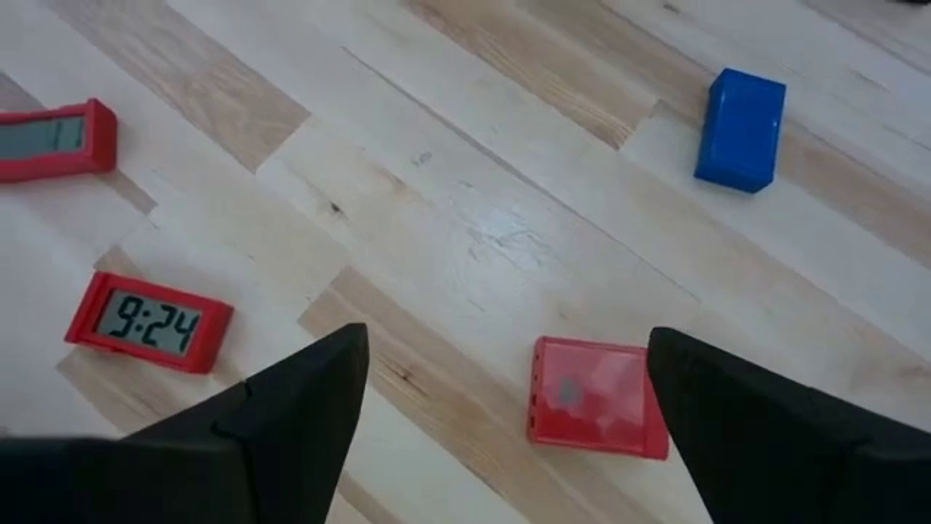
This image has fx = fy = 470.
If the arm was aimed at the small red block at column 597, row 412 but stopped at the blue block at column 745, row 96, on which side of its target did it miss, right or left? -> Right.
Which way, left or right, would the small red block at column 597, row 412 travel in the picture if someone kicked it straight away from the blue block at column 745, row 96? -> Left.
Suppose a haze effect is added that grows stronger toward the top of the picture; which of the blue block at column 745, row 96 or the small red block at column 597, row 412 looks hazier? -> The blue block.
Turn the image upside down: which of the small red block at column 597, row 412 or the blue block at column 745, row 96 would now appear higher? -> The small red block.
